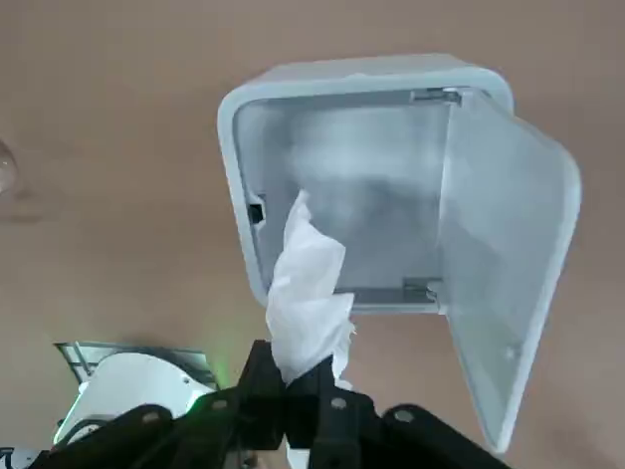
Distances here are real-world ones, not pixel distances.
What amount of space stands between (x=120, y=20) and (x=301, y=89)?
0.639ft

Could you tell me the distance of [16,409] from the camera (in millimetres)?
589

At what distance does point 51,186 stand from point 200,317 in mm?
202

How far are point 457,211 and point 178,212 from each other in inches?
10.46

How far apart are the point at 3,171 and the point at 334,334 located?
0.395 metres

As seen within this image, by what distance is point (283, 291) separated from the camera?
0.148 meters

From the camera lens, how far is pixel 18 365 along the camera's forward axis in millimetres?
531

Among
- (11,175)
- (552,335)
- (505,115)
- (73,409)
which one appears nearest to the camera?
(505,115)

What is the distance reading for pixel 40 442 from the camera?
0.636 metres

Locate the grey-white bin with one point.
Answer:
(345,179)

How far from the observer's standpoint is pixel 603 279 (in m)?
0.364

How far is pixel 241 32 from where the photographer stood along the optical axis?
0.287 meters

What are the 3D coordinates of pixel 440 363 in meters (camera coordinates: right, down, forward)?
(0.150, 0.152, 0.445)

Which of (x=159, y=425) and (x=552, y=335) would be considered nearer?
(x=159, y=425)

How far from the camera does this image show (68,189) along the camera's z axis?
375mm

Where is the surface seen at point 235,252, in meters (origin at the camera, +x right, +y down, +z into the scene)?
(-0.078, 0.018, 0.392)

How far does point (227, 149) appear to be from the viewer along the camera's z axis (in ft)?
0.678

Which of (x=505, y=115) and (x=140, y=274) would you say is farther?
(x=140, y=274)

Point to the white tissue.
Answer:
(308, 284)
